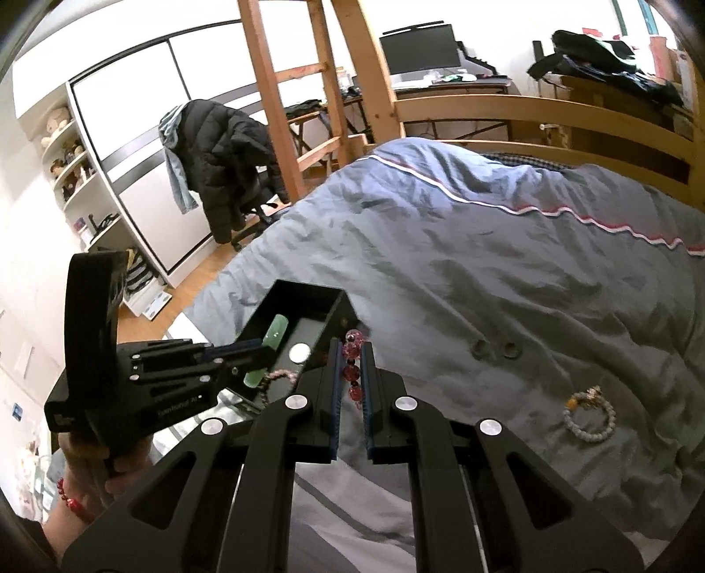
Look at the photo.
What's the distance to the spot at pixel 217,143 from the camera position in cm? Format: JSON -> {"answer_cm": 110.4}
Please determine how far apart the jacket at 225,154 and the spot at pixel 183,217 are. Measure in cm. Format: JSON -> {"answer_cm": 95.5}
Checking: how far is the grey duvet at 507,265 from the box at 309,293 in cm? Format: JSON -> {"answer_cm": 28.3}
